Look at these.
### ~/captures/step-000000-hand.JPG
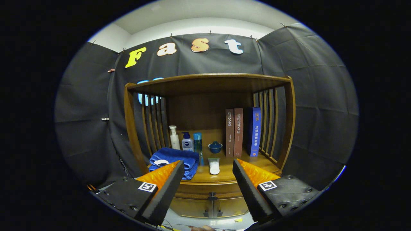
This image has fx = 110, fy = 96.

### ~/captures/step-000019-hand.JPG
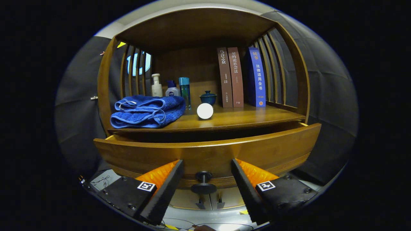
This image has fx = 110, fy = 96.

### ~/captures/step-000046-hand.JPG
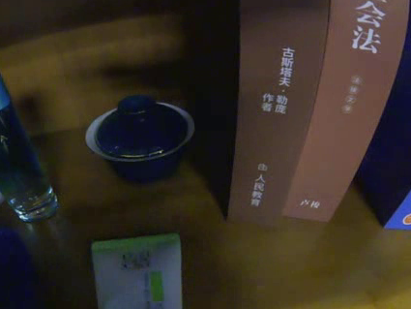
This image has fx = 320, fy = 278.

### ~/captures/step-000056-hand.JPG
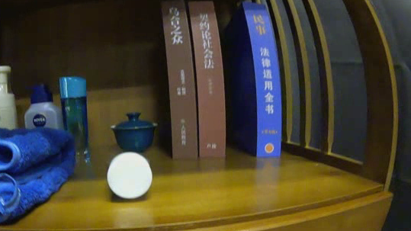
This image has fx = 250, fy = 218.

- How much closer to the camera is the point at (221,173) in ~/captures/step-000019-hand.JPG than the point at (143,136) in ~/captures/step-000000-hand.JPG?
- 0.799 metres
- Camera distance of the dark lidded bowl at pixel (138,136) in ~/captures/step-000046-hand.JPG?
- roughly 0.200 metres
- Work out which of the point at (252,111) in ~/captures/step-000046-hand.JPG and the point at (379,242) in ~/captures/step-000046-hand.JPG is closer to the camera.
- the point at (252,111) in ~/captures/step-000046-hand.JPG
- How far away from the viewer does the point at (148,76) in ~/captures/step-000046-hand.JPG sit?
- roughly 0.282 metres
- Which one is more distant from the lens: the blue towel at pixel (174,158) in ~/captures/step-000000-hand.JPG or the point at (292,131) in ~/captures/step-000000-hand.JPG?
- the blue towel at pixel (174,158) in ~/captures/step-000000-hand.JPG
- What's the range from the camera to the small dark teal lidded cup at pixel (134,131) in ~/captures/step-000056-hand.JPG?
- roughly 0.349 metres
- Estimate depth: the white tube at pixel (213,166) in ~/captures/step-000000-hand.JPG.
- roughly 0.361 metres
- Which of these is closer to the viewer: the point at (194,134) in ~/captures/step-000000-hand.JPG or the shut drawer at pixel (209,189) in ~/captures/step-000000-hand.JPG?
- the shut drawer at pixel (209,189) in ~/captures/step-000000-hand.JPG
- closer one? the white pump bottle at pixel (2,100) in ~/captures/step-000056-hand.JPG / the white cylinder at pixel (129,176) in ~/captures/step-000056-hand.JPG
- the white cylinder
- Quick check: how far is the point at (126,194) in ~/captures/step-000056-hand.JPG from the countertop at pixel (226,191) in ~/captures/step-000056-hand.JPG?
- roughly 0.087 metres
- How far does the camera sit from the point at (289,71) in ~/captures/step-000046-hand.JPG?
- roughly 0.135 metres
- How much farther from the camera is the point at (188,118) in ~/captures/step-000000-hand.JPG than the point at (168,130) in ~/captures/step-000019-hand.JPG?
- 0.430 metres
